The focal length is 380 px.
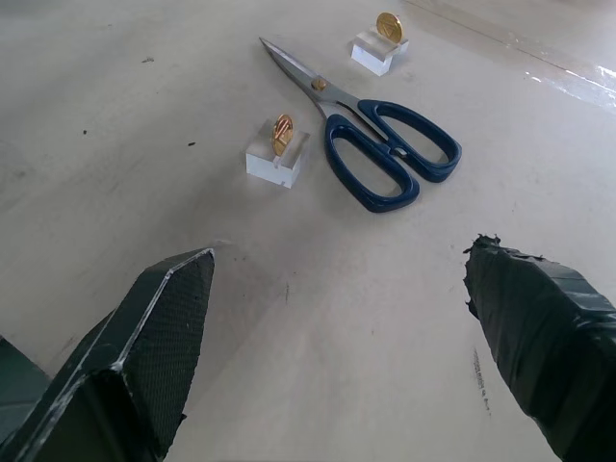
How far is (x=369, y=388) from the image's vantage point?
0.534 feet

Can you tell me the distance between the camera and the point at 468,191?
0.23 meters

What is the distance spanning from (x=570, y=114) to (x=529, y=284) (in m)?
0.28

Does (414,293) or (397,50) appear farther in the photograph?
(397,50)

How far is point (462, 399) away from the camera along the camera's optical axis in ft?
0.53

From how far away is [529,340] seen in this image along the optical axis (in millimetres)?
73

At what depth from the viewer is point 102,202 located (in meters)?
0.20

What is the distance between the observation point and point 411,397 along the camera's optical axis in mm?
162

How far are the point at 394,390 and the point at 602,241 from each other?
0.16 m

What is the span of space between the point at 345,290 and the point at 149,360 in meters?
0.13

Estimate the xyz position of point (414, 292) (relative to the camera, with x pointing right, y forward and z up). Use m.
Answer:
(0.056, 0.189, -0.031)

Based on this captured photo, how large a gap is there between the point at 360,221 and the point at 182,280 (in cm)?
14.3

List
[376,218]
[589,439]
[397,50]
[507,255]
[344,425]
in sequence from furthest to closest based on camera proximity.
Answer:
[397,50] > [376,218] > [344,425] > [507,255] > [589,439]

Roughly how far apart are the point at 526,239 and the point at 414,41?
193 mm

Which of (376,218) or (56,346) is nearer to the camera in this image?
(56,346)

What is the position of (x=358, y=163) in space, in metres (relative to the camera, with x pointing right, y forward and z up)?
(0.035, 0.232, 0.042)

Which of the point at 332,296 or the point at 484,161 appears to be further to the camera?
the point at 484,161

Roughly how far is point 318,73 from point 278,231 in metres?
0.14

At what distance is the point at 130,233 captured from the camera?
19.1 centimetres

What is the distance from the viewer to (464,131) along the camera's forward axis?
257 mm

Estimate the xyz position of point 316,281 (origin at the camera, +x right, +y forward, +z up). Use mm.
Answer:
(7, 188, -25)

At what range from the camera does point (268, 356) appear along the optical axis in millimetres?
166

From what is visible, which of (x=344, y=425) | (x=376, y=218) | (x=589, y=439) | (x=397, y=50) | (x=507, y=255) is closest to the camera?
(x=589, y=439)
